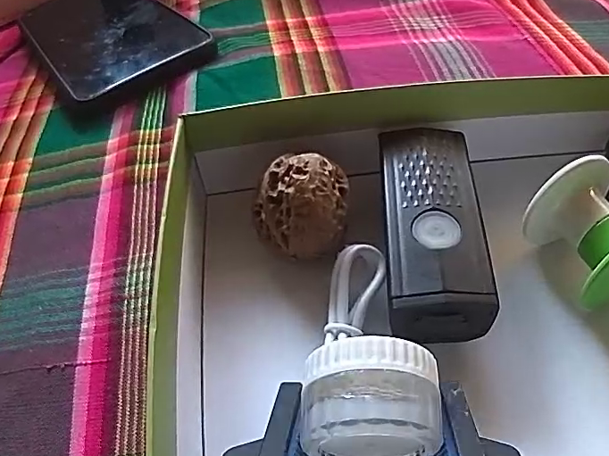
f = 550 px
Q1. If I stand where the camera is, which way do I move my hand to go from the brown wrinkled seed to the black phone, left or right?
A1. Left

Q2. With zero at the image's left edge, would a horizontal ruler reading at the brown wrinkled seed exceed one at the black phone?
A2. Yes

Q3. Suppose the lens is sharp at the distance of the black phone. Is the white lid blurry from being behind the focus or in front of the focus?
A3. In front of the focus

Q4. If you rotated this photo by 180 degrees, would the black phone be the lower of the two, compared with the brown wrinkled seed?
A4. Yes

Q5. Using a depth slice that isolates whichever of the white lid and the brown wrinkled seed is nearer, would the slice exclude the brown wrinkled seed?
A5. Yes

